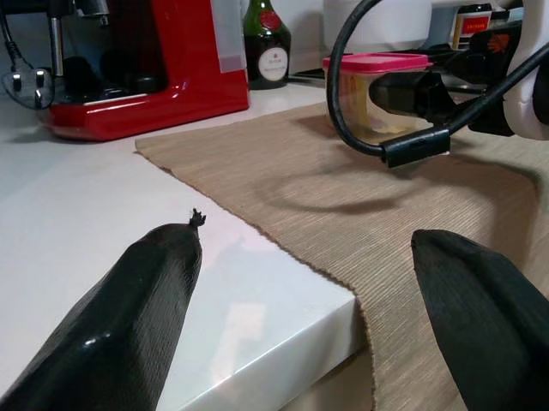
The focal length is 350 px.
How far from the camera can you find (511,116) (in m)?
0.184

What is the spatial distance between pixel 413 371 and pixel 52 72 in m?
0.413

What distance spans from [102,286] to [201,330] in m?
0.066

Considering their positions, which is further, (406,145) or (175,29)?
(175,29)

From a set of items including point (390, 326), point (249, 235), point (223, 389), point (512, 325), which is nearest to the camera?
point (512, 325)

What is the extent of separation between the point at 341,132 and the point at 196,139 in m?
0.200

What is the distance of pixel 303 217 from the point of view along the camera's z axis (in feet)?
0.613

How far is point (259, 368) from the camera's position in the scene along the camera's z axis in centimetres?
11.4

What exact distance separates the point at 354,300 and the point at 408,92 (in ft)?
0.493

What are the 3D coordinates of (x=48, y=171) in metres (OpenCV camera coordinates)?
(-0.198, -0.029, 0.296)

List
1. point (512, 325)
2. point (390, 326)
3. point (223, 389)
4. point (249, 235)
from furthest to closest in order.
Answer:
1. point (249, 235)
2. point (390, 326)
3. point (223, 389)
4. point (512, 325)

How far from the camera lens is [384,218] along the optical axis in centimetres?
17.9

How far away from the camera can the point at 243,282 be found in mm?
145

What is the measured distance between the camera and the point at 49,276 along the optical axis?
0.513 ft

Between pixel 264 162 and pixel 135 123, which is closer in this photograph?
pixel 264 162

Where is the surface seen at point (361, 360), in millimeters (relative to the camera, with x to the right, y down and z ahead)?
(37, 68, 152)

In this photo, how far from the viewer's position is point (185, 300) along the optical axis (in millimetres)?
91

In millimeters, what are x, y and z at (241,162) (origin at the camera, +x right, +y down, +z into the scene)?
(-29, -34, 271)

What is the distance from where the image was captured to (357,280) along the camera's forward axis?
0.460 feet

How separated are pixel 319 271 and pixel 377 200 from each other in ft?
0.227

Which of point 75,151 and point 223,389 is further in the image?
point 75,151

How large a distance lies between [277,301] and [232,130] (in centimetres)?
26.2

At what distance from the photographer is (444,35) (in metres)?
0.706
